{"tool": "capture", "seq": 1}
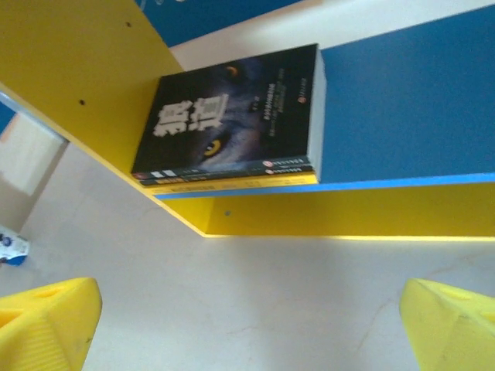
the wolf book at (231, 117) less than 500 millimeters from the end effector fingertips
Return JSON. {"estimate": true}
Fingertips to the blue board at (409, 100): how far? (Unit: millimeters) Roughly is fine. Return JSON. {"estimate_mm": 267}
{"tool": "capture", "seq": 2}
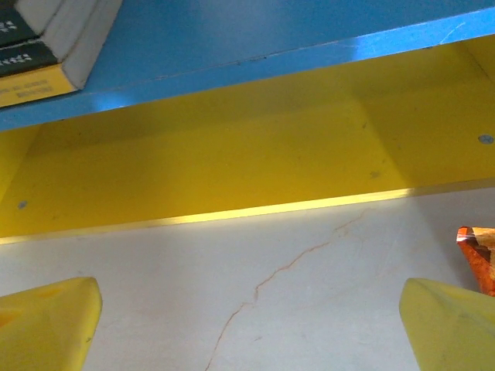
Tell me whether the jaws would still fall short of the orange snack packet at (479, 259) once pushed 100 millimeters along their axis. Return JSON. {"estimate": false}
